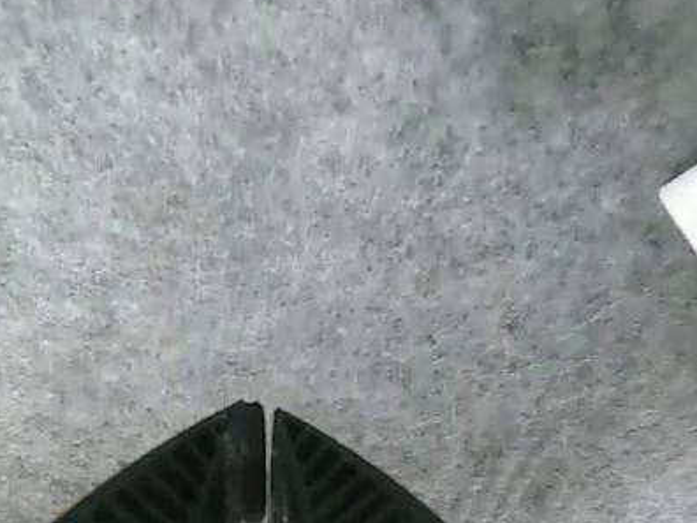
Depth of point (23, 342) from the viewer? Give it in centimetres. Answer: Somewhere near 20.4 cm.
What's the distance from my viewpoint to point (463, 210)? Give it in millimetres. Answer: The depth is 177 mm.
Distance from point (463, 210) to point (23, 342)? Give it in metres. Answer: About 0.118 m apart.
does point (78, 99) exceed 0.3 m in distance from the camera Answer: No.
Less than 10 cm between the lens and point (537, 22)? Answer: No.
